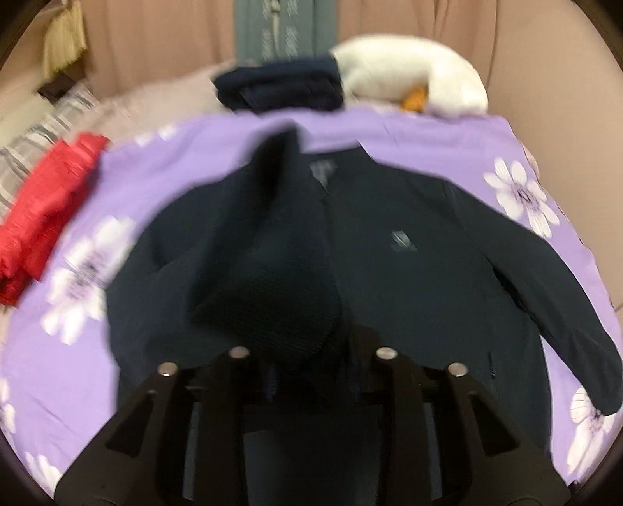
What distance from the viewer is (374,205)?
0.34 meters

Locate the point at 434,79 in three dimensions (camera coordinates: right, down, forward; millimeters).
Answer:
(296, -405, 417)

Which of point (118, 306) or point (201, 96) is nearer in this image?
point (118, 306)

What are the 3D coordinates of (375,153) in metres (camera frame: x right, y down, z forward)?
(0.131, -0.191, 0.454)

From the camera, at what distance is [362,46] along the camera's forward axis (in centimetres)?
46.3

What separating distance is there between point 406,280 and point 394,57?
0.56m

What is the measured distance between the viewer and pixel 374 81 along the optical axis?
0.49 meters

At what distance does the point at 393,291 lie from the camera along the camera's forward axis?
23.9 centimetres

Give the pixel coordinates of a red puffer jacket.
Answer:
[43,210]

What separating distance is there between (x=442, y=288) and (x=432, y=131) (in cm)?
42.1

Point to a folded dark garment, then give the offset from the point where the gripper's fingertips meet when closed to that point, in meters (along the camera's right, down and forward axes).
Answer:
(280, 88), offset (-0.064, -0.361, 0.280)

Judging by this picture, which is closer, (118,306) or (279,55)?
(118,306)

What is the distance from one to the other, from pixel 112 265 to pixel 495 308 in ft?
1.80

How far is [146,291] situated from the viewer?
23.1 centimetres

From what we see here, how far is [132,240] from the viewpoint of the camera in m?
0.32

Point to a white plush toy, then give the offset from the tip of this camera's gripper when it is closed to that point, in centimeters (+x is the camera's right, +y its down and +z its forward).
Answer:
(413, 74), offset (25.4, -46.6, 31.4)

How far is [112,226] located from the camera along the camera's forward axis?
0.34m

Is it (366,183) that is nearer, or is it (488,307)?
(488,307)

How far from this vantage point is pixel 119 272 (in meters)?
0.25
